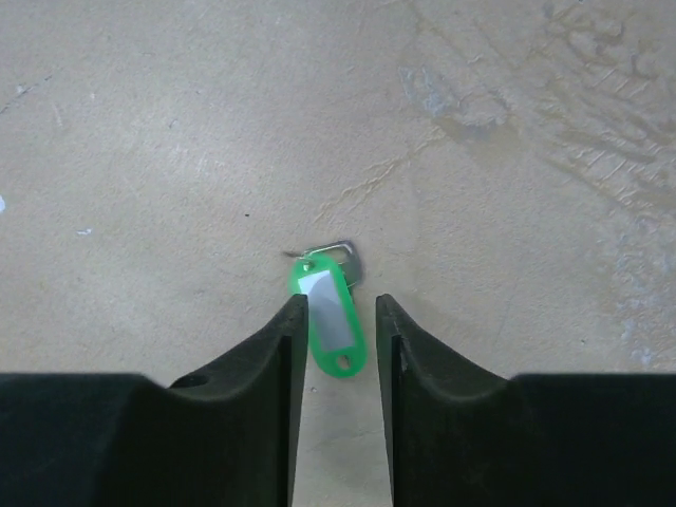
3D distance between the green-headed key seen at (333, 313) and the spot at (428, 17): 12.4 cm.
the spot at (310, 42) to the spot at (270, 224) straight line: 7.5 cm.
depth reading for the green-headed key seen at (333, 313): 16.9 cm.
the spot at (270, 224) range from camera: 17.2 cm.
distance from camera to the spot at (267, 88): 16.7 cm.
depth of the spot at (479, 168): 16.9 cm.
